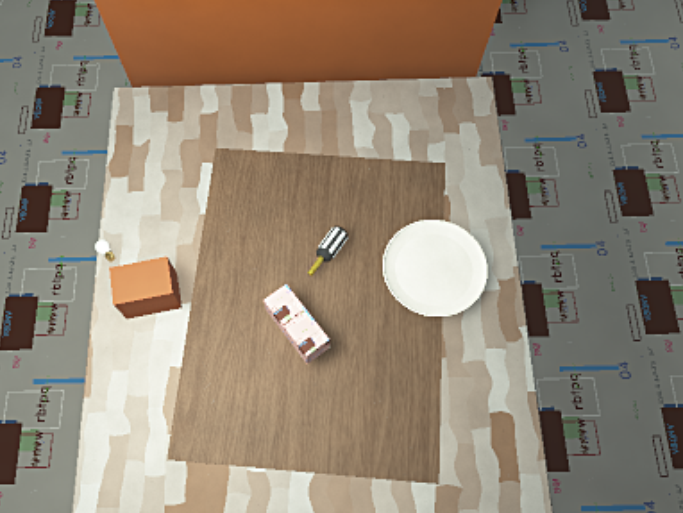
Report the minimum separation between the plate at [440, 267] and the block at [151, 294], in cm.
29.0 cm

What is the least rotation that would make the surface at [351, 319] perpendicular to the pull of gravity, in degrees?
0°

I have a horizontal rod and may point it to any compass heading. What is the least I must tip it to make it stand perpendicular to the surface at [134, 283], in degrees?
90°

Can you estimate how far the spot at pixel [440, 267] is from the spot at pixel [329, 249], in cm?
16.2 cm

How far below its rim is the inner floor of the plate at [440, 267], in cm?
0.9 cm

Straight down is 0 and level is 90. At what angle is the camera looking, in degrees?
22°

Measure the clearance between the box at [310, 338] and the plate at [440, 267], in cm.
11.6 cm

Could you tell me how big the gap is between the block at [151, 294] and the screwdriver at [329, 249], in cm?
18.5 cm

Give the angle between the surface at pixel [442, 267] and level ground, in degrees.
0°

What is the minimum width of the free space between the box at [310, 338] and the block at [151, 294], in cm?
12.0 cm

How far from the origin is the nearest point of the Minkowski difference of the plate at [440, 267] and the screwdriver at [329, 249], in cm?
5.7 cm

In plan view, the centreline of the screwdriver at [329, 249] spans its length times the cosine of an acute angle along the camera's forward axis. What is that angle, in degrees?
30°

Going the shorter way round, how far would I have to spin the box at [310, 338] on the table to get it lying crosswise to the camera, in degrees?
52°

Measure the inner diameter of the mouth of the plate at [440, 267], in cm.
14.5 cm

